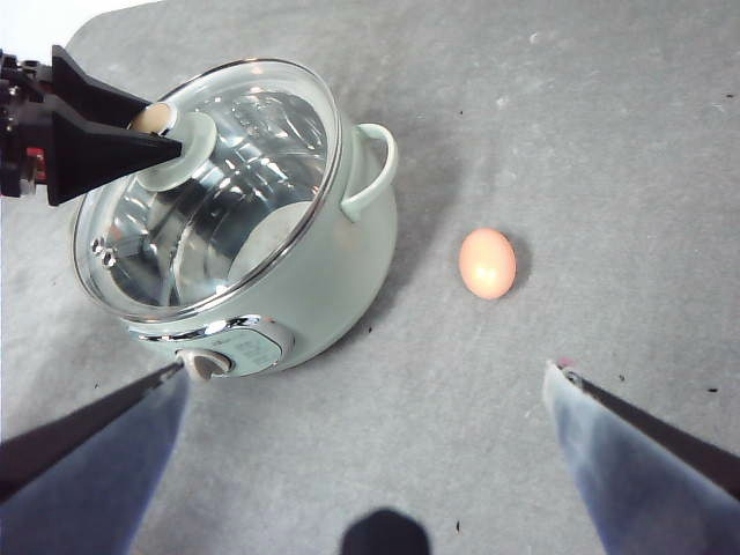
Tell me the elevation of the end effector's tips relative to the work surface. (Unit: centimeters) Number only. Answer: 25.8
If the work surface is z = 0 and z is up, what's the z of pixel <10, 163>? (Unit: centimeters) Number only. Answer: 24.8
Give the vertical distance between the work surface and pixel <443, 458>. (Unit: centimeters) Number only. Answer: 0.0
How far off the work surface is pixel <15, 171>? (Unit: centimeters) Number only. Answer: 24.3
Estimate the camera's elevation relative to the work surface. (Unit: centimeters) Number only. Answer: 37.9
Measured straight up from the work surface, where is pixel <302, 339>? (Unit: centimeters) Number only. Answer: 5.5
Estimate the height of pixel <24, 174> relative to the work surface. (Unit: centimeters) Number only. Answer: 23.9
